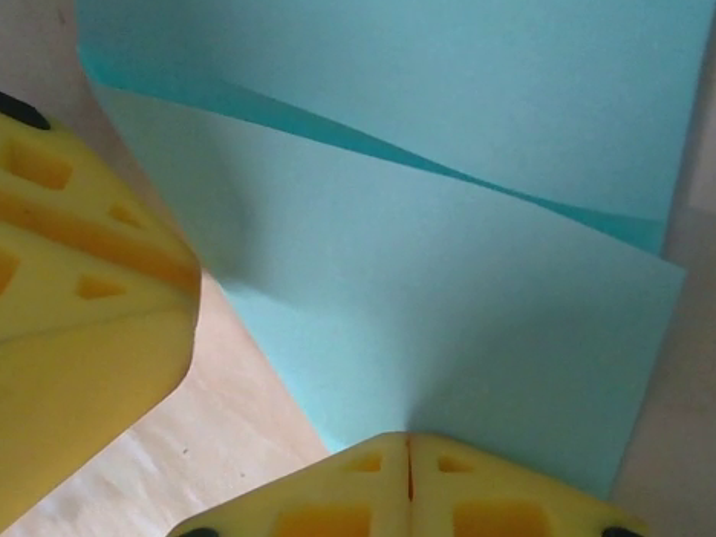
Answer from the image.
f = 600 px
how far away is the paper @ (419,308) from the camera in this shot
Around 8 centimetres.
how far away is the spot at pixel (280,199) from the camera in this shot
Around 9 centimetres.
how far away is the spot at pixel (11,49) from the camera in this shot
Around 12 centimetres.
